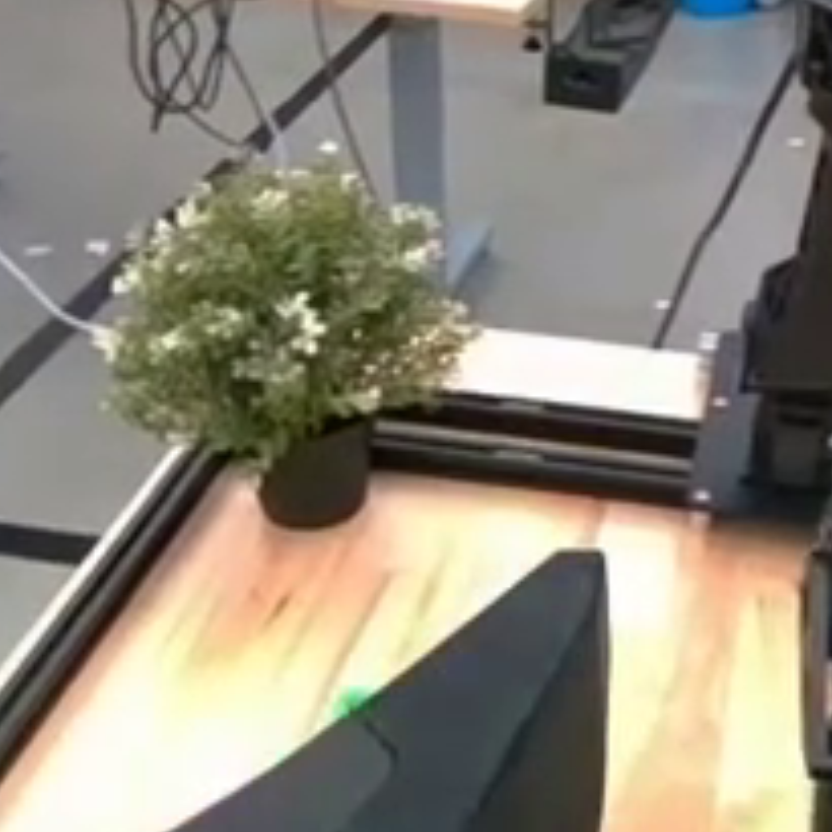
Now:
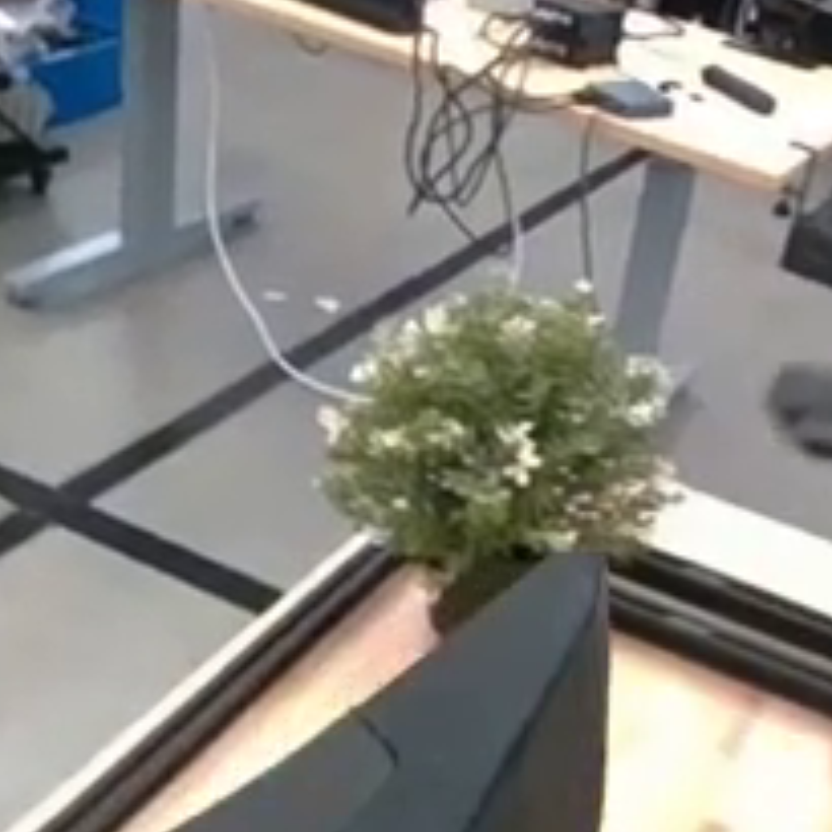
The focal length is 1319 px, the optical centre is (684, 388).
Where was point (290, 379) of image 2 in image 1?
[76, 331]
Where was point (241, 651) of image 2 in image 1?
[69, 600]
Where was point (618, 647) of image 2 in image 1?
[450, 494]
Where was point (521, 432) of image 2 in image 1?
[299, 303]
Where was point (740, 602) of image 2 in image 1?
[561, 422]
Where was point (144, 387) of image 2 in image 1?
out of view
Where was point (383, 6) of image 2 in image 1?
out of view
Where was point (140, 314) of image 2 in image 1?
out of view
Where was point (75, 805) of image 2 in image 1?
out of view
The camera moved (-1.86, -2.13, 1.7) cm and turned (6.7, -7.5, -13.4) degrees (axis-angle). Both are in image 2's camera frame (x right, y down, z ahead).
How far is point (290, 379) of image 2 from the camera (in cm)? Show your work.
In image 1: (76, 331)
Lens distortion: small
With the camera's turn undone = (76, 331) rotated by (-6.7, 7.5, 13.4) degrees = (285, 370)
Shift in y = 370 - 379 = -9 px, too small to triangulate
Depth by eye: about 270.6 cm
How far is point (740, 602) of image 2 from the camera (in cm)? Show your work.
In image 1: (561, 422)
Lens distortion: small
With the camera's turn undone = (561, 422) rotated by (-6.7, 7.5, 13.4) degrees = (710, 566)
Shift in y = 566 - 602 = -36 px
Pixels from centre = 566 - 388 = 178 px
Depth = (focal length * move down - pixels from centre * move ahead) / shift = (1319 * (-2.13) - 178 * 1.7) / (-36) = (-2809.47 - 302.6) / (-36) = -3112.07 / (-36) = 86.4 cm
